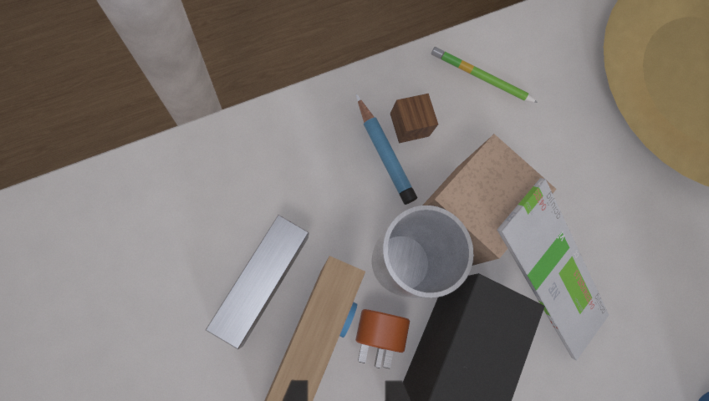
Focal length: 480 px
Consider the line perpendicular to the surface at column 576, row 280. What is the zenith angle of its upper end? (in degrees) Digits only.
35
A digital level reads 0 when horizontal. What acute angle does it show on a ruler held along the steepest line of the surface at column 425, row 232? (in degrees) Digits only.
85
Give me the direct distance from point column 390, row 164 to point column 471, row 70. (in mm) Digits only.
136
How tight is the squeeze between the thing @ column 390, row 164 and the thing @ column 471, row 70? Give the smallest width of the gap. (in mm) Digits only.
92
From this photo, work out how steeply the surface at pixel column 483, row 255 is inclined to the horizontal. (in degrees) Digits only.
90
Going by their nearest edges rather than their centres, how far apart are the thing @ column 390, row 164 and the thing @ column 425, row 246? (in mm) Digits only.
26
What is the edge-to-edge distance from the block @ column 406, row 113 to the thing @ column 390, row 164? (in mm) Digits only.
11
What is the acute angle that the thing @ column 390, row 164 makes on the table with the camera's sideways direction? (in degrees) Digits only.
64
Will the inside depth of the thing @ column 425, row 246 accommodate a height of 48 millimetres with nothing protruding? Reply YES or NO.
YES
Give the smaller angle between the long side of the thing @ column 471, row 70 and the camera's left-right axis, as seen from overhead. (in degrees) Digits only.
26
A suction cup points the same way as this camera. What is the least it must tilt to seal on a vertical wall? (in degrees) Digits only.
75
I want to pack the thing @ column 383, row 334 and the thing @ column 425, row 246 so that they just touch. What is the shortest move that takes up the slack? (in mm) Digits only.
16
